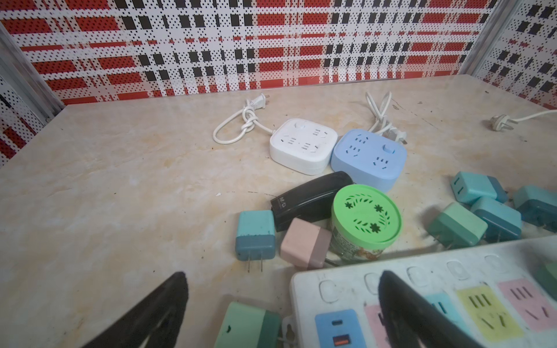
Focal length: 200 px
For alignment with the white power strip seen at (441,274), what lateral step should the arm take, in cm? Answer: right 14.7 cm
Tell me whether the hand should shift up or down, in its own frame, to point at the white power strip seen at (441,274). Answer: down
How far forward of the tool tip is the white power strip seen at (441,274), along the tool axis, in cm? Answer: ~5.8 cm
